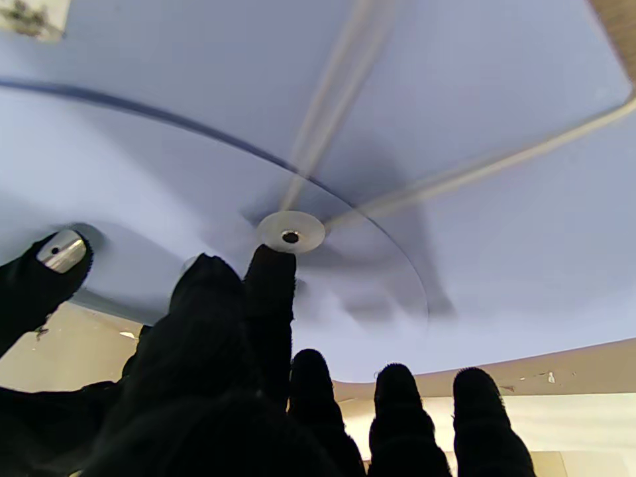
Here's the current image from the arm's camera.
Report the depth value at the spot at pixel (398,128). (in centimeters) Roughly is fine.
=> I'd estimate 9 cm.
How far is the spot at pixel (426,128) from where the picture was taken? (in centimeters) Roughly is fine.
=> Estimated at 9 cm.
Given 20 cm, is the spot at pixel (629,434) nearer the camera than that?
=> No
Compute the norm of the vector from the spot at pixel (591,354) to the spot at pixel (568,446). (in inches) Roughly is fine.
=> Best guess: 6 in.
